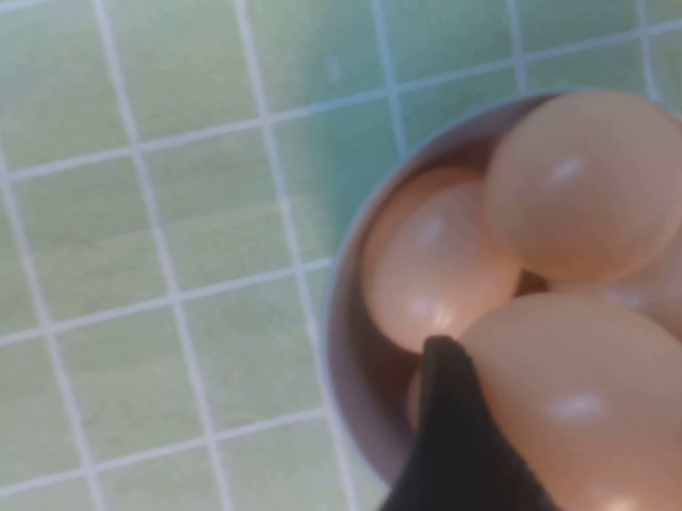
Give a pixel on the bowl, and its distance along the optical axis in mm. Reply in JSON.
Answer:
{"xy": [350, 351], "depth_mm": 186}

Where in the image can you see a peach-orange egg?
[587,410]

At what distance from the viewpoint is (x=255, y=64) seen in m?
0.200

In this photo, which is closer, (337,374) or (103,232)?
(337,374)

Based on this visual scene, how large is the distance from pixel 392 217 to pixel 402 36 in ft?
0.207

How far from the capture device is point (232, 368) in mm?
212

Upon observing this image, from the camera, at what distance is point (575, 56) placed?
0.205 metres

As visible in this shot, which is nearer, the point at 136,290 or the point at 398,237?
the point at 398,237

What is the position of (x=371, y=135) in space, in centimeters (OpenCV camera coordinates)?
(1.2, -4.1, 20.5)

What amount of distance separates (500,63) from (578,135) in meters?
0.072

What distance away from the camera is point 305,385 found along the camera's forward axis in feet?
0.702

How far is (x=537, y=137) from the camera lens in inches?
5.71

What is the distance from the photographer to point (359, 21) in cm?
20.0

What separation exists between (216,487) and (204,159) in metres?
0.109

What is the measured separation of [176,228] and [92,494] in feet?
0.305

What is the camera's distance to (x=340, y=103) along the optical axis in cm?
20.3

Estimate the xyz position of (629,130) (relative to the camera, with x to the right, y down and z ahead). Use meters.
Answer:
(0.064, -0.029, 0.140)

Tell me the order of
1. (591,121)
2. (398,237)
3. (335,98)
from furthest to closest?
(335,98), (398,237), (591,121)

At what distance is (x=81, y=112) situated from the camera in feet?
0.655
